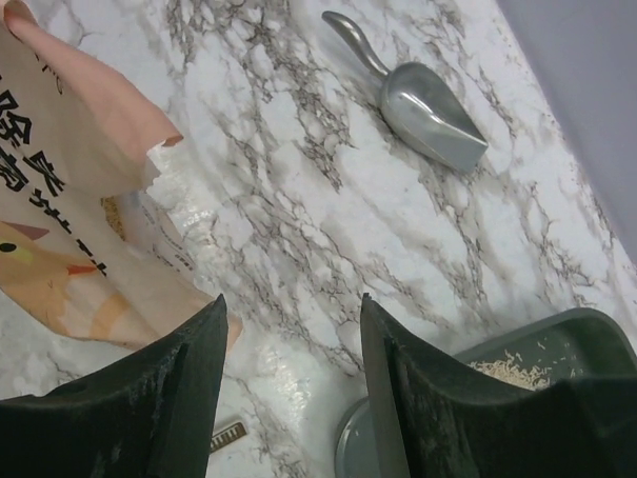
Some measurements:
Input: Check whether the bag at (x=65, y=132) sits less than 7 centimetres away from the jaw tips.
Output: No.
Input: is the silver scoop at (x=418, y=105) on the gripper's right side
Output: Yes.
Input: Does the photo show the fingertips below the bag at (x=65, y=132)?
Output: Yes.
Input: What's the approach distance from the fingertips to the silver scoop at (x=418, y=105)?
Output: ~34.5 centimetres.
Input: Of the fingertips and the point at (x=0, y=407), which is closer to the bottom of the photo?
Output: The point at (x=0, y=407).
